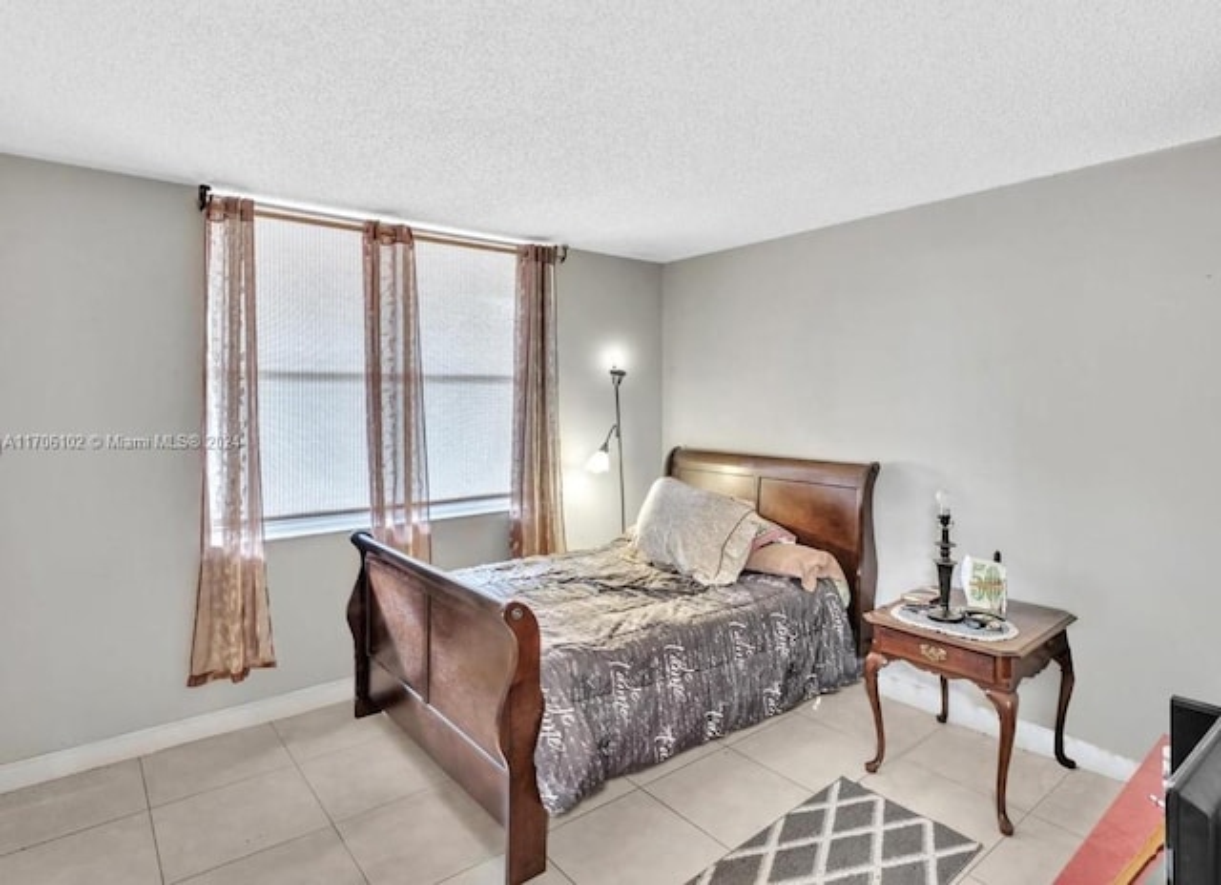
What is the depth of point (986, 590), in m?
2.541
